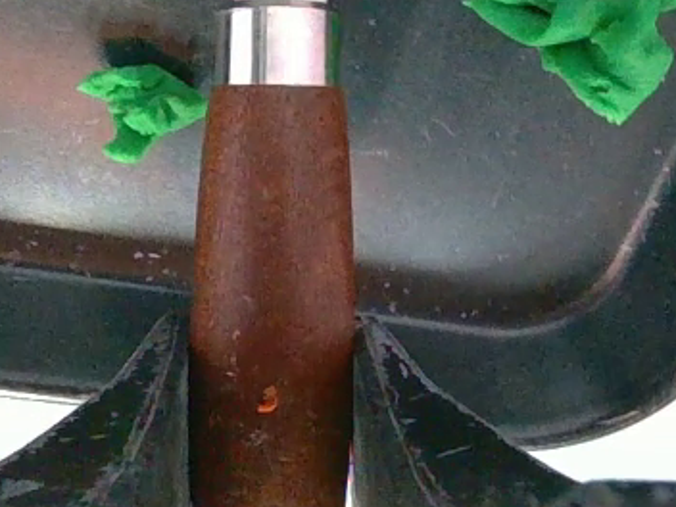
In this image, the spot at pixel (x=627, y=221) is behind the spot at pixel (x=346, y=31) by roughly 3 centimeters.
From where the picture was taken, the spot at pixel (x=60, y=398) is about 17 centimeters away.
Of the spot at pixel (x=482, y=70) and the spot at pixel (x=285, y=154), the camera is closer to the spot at pixel (x=285, y=154).
Straight-line distance, the spot at pixel (x=346, y=31) to the spot at pixel (x=627, y=221): 7 centimeters.
The image puts the spot at pixel (x=290, y=16) at a depth of 13 centimeters.
